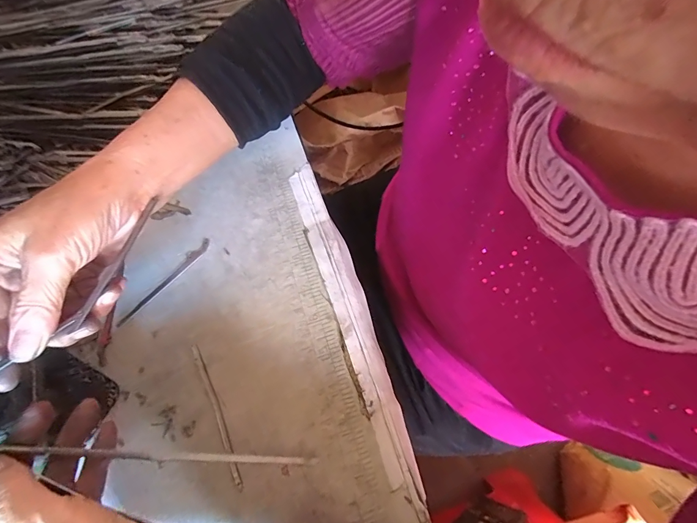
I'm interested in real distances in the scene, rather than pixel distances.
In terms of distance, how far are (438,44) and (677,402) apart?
0.226 m

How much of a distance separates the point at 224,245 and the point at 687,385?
28.1 centimetres

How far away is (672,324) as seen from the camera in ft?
0.491

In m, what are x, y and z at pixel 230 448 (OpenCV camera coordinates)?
(-0.078, 0.123, 0.247)

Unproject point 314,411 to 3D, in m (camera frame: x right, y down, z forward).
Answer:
(-0.023, 0.102, 0.255)

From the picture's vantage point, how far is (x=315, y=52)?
0.299 m

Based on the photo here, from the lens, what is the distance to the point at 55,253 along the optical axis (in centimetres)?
19.7

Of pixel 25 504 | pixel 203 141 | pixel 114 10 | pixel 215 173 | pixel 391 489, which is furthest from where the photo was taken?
pixel 114 10

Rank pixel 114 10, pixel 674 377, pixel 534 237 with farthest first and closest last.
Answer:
pixel 114 10 → pixel 534 237 → pixel 674 377

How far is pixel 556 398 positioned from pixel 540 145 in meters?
0.129

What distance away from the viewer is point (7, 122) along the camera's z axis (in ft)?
1.044

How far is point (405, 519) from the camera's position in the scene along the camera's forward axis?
0.235 metres

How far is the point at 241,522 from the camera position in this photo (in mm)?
238

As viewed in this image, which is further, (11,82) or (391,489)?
(11,82)

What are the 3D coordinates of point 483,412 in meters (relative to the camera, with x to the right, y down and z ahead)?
(0.128, 0.143, 0.358)

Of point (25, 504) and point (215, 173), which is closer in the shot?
point (25, 504)

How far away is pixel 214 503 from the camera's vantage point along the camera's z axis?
239 mm

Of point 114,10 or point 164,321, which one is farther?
point 114,10

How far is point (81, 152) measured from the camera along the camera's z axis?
322 millimetres

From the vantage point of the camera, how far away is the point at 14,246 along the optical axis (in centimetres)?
19.9

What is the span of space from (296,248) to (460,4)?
0.196 metres

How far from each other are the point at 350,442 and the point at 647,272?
193mm

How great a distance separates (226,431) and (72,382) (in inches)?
4.64
